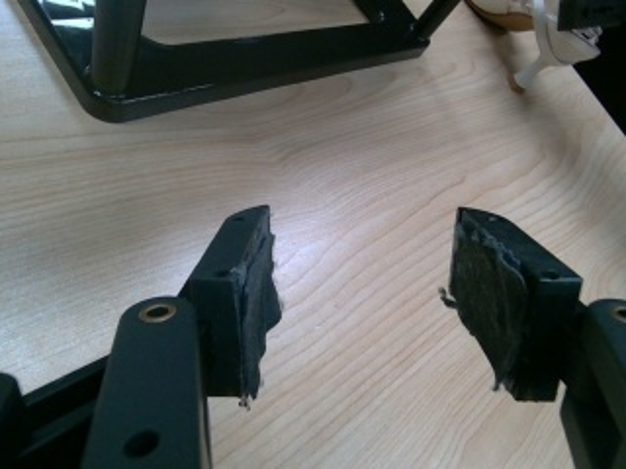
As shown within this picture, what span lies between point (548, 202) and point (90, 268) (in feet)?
1.08

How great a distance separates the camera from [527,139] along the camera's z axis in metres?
0.37

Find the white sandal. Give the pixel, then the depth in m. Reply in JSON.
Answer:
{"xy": [546, 43], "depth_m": 0.369}

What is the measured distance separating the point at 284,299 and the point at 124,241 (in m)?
0.07

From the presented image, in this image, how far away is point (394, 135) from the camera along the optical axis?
0.28 metres

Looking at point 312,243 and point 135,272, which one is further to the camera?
point 312,243

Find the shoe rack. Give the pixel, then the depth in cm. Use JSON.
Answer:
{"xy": [200, 73], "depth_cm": 21.1}

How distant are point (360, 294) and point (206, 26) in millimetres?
175

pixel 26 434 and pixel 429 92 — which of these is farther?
pixel 429 92

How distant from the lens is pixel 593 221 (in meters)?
0.36

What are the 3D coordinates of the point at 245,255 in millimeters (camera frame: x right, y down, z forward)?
(-13, 4, 84)

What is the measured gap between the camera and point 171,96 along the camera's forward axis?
0.20 meters

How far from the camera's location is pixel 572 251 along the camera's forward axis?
32.4 centimetres

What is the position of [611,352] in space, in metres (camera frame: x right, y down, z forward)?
(0.043, 0.017, 0.060)

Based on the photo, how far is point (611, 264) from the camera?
1.127 ft

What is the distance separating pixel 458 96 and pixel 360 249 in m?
0.20

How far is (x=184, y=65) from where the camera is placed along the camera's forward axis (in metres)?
0.21

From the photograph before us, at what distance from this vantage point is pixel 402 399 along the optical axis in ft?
0.64

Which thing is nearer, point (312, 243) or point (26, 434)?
point (26, 434)
